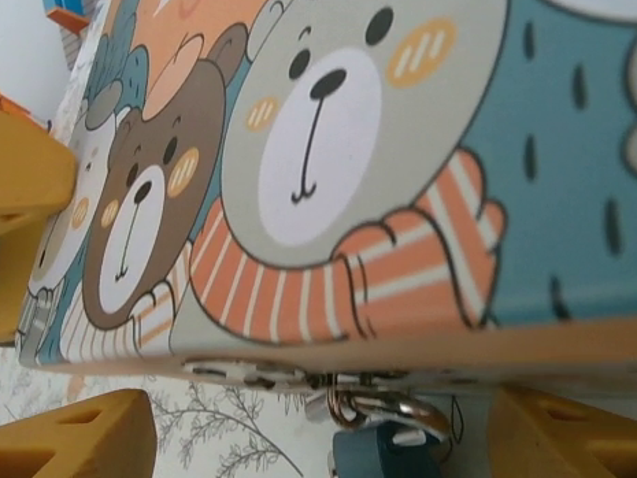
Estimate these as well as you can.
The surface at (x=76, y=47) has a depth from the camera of 661 millimetres.
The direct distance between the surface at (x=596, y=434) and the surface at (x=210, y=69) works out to 79 millimetres.
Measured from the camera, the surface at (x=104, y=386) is 266 millimetres away.
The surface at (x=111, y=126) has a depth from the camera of 120 millimetres.
